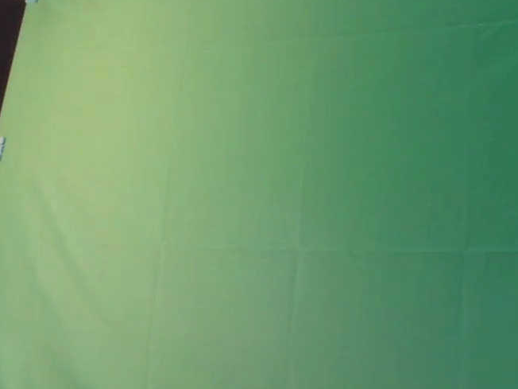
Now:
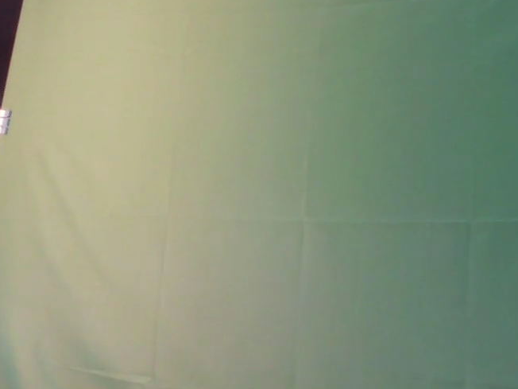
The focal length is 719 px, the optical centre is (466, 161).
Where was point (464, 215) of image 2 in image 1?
[458, 245]
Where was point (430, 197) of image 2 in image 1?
[424, 227]
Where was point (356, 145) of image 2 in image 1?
[351, 174]
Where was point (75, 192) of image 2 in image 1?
[69, 220]
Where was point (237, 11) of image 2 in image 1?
[234, 41]
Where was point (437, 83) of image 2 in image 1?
[432, 114]
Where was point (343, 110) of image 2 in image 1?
[338, 139]
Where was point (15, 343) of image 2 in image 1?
[4, 372]
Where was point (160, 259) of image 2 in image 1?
[153, 288]
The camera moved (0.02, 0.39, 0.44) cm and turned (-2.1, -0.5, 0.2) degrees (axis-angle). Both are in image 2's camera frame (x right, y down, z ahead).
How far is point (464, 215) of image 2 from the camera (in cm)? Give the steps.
Same point in image 1: (458, 245)
Lens distortion: small
With the camera's turn undone = (458, 245) rotated by (2.1, 0.5, -0.2) degrees = (465, 218)
Parallax in y = 218 - 215 = 3 px, too small to triangulate
Estimated depth ≈ 72.2 cm
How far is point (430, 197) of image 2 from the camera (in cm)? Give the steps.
Same point in image 1: (424, 227)
Lens distortion: small
With the camera's turn undone = (424, 227) rotated by (2.1, 0.5, -0.2) degrees = (431, 201)
Parallax in y = 201 - 197 = 4 px, too small to triangulate
Estimated depth ≈ 73.5 cm
